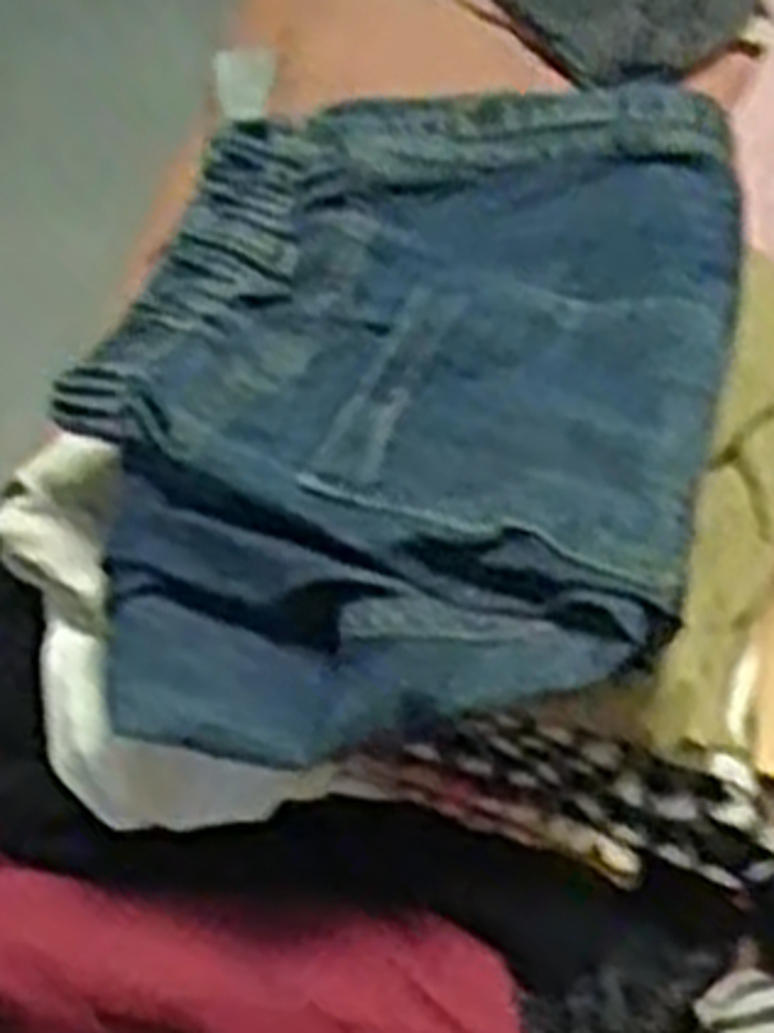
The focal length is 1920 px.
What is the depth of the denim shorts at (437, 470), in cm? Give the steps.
Opposite edges: (53, 397), (719, 397)
Physical size ≈ 27.2 cm
Apparent size = 719 - 53 = 666 px
Depth = focal length * physical size / apparent size = 1920 * 27.2 / 666 = 78.4 cm
